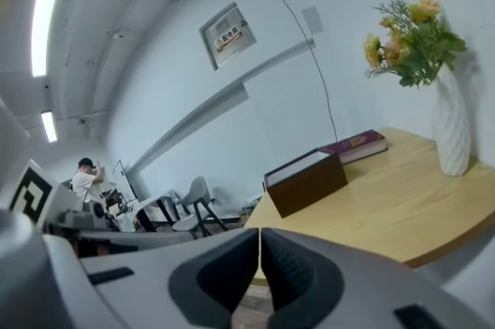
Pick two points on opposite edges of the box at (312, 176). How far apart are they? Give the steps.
Real span ≈ 20.1 cm
Edges: (270, 198), (341, 162)
Span in the image = √((341 - 270)² + (198 - 162)²) = 80 px
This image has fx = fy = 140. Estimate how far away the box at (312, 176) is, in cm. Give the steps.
Distance from the camera = focal length · real span / span in the image = 140 · 20.1 / 80 = 35.2 cm
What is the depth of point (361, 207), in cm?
24.2
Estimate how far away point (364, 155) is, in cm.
41.6
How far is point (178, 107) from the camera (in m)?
1.472
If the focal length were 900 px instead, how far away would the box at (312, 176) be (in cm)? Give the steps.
Distance from the camera = focal length · real span / span in the image = 900 · 20.1 / 80 = 226.1 cm
